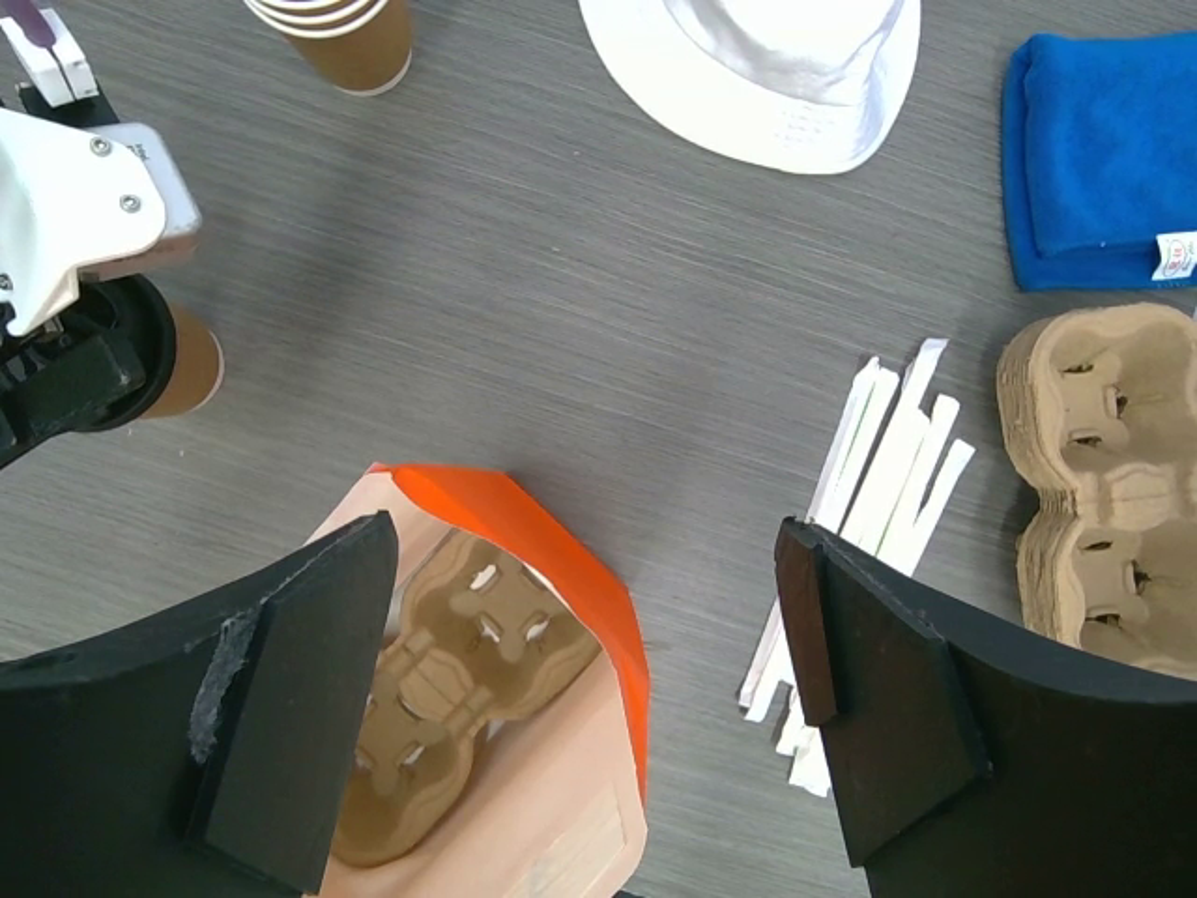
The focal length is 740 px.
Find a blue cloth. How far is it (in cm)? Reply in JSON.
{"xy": [1098, 113], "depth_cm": 45.1}
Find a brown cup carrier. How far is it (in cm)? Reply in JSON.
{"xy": [489, 646], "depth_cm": 44.8}
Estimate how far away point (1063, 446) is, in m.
0.441
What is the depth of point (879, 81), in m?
0.461
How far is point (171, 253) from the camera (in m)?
0.257
